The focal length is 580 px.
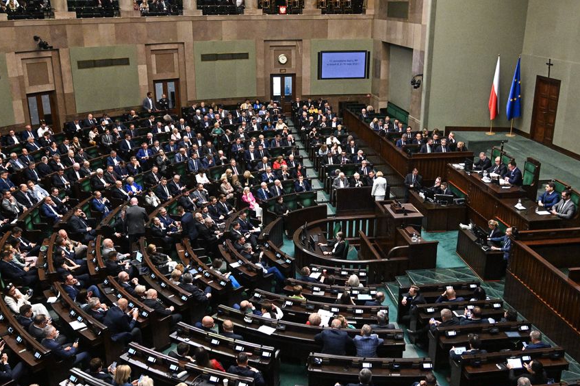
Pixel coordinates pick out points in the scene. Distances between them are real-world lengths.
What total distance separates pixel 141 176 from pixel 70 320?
7.20 meters

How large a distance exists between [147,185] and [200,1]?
10636mm

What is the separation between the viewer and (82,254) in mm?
10231

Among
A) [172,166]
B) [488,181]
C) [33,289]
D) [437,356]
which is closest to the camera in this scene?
[437,356]

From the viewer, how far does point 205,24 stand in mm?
22130

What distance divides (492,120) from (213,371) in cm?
1492

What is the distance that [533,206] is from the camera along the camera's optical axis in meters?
11.5

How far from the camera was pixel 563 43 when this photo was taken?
16.0 m

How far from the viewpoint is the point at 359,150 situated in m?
16.9

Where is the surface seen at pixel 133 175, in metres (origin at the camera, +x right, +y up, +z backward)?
(-3.97, 0.44, -14.66)

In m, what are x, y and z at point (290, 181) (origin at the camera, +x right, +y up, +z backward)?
(0.02, 0.27, -13.98)

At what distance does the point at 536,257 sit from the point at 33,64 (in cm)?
1625

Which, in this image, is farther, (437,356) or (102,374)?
(437,356)

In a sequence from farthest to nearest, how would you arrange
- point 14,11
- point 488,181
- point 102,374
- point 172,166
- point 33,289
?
1. point 14,11
2. point 172,166
3. point 488,181
4. point 33,289
5. point 102,374

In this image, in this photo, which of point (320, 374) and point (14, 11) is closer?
point (320, 374)

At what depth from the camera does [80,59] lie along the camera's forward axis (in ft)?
64.8

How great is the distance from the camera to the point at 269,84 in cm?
2383

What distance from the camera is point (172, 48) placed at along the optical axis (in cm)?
2193

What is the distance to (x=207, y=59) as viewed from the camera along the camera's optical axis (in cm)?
2251

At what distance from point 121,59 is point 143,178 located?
313 inches

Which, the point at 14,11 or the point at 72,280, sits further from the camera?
the point at 14,11

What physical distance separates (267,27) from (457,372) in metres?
18.2

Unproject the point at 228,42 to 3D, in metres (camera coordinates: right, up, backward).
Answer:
(-2.41, 5.88, -22.61)
